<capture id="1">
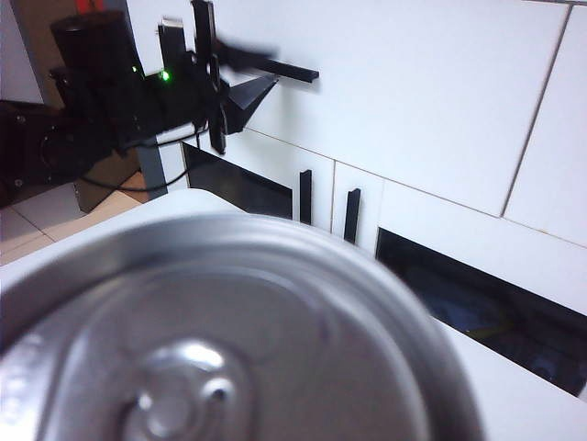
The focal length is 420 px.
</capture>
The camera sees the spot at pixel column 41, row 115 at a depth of 32.2 cm.
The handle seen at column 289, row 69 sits 48.6 cm from the camera.
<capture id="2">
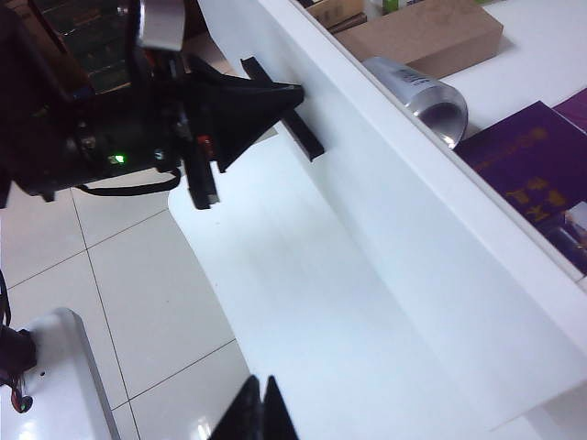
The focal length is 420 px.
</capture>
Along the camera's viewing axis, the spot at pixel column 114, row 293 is 143.3 cm out.
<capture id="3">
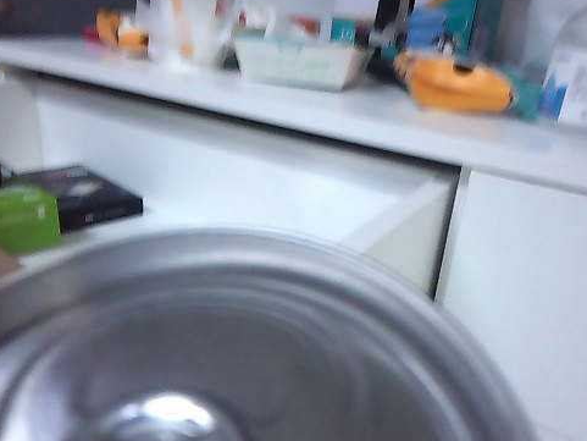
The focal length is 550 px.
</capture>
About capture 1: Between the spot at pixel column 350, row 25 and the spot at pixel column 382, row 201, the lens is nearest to the spot at pixel column 350, row 25.
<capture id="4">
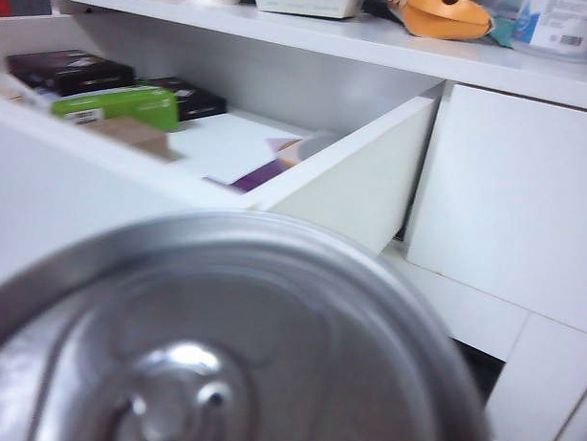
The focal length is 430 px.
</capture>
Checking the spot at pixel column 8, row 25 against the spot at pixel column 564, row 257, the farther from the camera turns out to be the spot at pixel column 8, row 25.
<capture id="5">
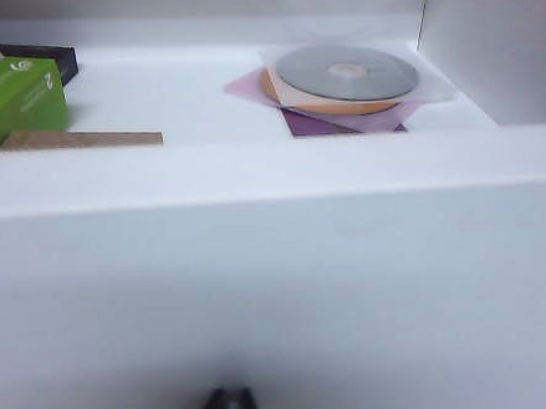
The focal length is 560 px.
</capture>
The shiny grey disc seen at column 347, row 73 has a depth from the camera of 45.5 cm.
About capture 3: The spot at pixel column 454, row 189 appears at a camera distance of 43.3 cm.
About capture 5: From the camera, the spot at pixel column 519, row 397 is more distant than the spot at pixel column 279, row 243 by 3.0 cm.
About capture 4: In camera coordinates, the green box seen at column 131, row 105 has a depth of 53.9 cm.
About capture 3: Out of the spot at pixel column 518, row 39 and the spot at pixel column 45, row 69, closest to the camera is the spot at pixel column 45, row 69.
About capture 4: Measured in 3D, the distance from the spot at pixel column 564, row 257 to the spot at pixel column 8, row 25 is 69.9 cm.
